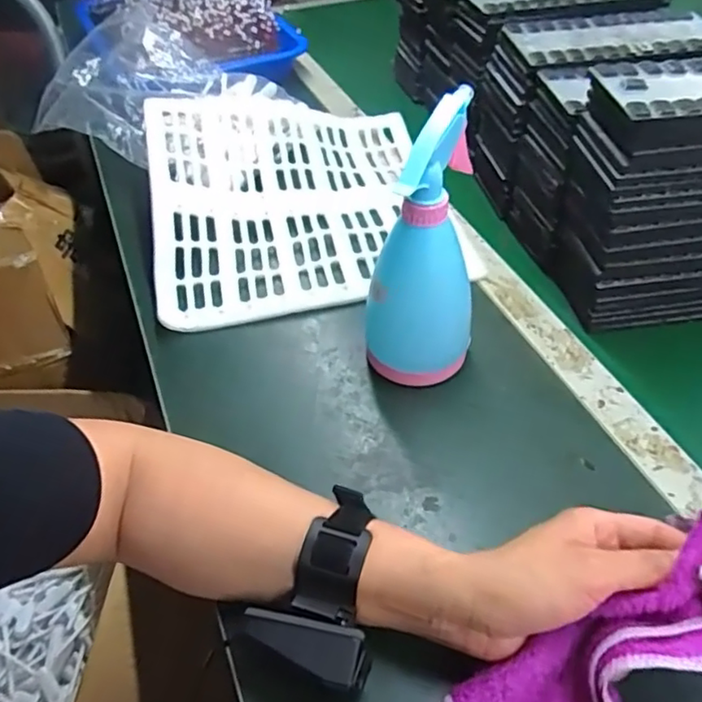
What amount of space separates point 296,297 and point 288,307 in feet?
0.05

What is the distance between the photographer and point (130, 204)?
2.268 feet

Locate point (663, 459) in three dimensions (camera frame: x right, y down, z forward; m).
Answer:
(0.224, 0.077, 0.436)

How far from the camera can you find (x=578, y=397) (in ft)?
1.57

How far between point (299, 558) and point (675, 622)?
7.69 inches

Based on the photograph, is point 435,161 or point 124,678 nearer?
point 435,161

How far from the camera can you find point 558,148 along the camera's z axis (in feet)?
1.70

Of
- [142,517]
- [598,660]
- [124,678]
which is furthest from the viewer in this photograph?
[124,678]

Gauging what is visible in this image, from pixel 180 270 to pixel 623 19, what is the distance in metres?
0.48

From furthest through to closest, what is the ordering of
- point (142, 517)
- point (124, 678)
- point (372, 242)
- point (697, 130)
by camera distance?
point (372, 242)
point (124, 678)
point (697, 130)
point (142, 517)

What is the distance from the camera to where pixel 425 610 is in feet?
1.06

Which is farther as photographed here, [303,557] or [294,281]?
[294,281]

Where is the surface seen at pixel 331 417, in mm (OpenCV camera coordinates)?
(-15, 51, 471)

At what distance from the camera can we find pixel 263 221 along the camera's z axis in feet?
2.04

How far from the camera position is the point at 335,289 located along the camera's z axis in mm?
561

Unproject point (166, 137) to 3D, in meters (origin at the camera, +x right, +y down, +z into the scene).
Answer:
(-0.190, -0.219, 0.635)

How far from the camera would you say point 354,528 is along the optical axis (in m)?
0.34

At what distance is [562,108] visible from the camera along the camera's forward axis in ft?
1.63

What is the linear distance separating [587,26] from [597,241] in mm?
240

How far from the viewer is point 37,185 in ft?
2.78

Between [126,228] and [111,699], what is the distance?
46.2 centimetres

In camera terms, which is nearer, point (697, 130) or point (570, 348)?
point (697, 130)

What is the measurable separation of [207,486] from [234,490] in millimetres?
17
